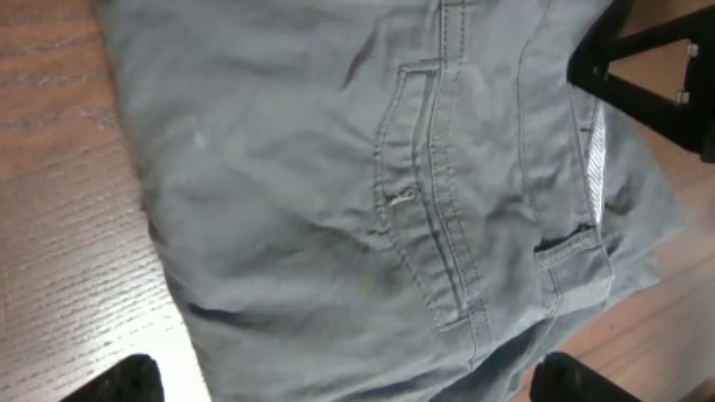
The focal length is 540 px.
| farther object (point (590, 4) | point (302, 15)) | Point (590, 4). |
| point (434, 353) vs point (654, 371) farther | Point (654, 371). |
